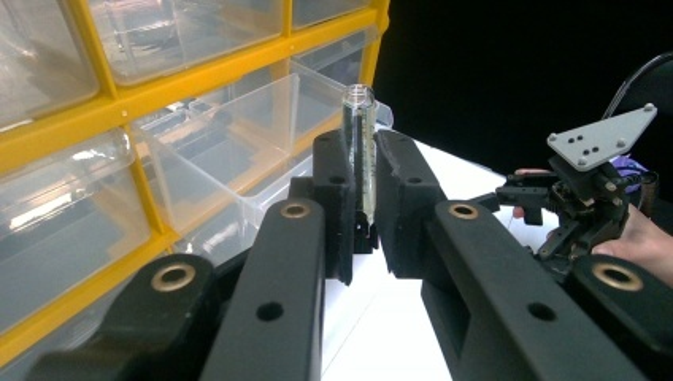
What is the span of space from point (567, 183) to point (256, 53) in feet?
0.928

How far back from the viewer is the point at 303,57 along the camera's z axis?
0.828 ft

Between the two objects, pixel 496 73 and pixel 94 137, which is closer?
pixel 94 137

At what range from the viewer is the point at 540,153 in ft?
3.593

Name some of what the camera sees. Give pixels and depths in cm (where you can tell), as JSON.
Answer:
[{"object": "small clear glass vial", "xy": [361, 154]}, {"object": "open drawer", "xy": [240, 151], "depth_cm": 23.7}]

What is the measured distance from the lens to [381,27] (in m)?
0.327

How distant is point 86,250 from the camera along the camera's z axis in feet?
0.603

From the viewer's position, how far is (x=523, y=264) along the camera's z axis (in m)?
0.063

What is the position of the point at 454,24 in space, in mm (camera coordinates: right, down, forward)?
(362, -510, 1051)

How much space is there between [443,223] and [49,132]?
15.7cm

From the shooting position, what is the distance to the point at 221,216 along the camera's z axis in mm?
164

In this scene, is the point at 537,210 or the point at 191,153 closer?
the point at 191,153

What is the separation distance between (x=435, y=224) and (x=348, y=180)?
24mm

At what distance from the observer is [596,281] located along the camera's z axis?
6.0 centimetres

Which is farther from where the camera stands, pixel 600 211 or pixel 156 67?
pixel 600 211

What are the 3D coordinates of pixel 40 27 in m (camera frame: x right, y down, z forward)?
(-0.112, -0.062, 0.130)

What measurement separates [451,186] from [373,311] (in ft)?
0.764

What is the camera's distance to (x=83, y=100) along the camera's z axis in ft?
0.491
